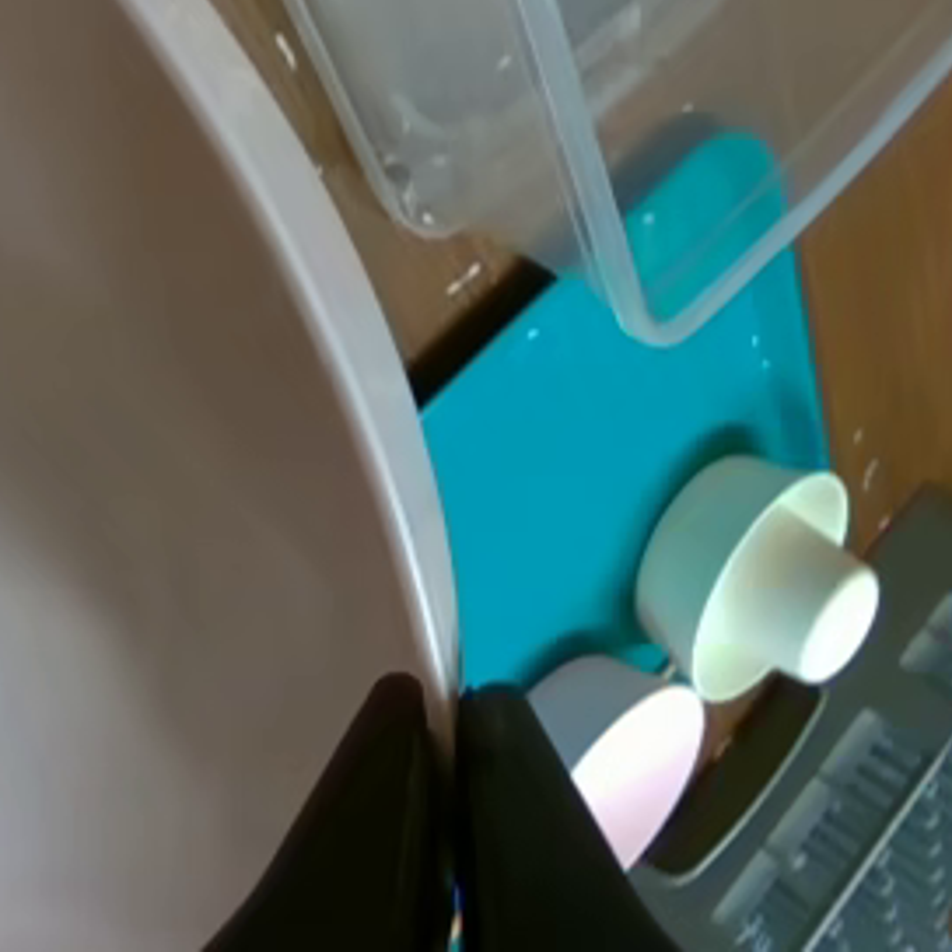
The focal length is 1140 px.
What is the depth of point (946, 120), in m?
0.588
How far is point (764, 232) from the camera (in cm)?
31.5
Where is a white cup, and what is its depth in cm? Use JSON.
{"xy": [761, 600], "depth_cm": 49.3}
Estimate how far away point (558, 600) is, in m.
0.498
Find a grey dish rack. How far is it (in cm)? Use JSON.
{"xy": [876, 799], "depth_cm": 65.0}
